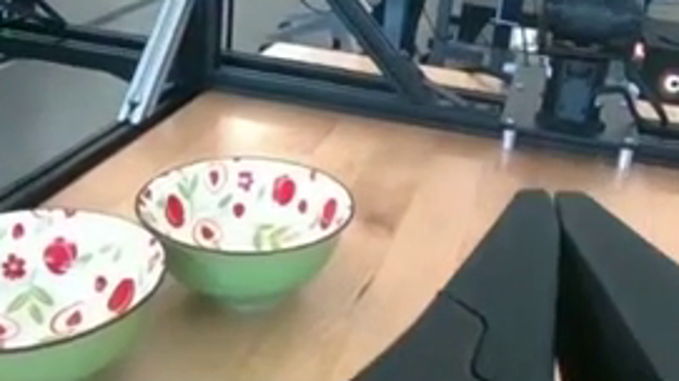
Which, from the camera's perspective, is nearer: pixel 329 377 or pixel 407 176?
pixel 329 377

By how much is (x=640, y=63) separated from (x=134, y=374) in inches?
19.82

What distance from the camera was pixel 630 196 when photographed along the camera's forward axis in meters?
0.65

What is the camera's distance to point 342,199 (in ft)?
1.64

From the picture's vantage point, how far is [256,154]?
68.3 cm

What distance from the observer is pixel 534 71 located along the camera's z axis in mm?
756

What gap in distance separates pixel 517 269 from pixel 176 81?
74.7 centimetres

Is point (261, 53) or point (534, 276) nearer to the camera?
point (534, 276)

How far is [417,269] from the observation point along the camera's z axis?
53.1 centimetres

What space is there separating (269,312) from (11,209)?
19.6cm

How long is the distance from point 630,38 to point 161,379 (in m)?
0.48

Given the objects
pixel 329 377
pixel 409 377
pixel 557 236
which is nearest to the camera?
pixel 409 377

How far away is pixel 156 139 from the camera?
2.290 feet

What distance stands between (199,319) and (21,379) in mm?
110

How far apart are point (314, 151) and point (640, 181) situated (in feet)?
0.92

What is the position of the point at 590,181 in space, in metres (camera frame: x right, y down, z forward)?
(0.213, -0.007, 0.679)

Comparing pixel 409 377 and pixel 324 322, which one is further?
pixel 324 322

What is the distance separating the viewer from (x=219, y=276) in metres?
0.45

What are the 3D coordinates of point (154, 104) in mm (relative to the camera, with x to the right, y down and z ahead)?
(-156, -76, 734)

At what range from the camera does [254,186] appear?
0.53 meters

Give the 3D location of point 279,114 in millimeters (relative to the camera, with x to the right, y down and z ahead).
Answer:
(-53, -72, 773)

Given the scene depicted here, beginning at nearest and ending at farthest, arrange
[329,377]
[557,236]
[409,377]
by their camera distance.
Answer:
[409,377], [557,236], [329,377]

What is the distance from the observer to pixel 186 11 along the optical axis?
2.523 ft
